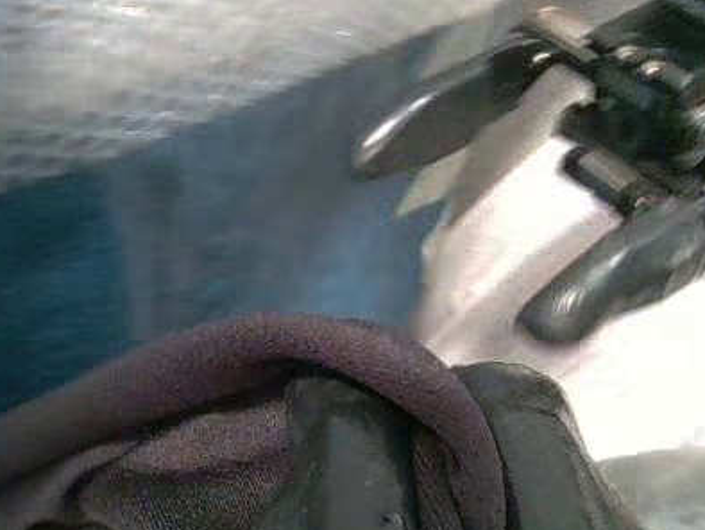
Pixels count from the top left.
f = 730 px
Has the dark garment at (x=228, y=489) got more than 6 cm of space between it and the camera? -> Yes
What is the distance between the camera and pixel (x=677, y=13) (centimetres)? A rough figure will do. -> ~22 cm
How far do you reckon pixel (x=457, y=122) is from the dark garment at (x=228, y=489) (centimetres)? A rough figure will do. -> ~18 cm
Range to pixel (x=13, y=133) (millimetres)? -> ~192 mm
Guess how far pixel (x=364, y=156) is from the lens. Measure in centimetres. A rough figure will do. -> ~25 cm
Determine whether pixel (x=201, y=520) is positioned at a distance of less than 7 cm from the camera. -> No
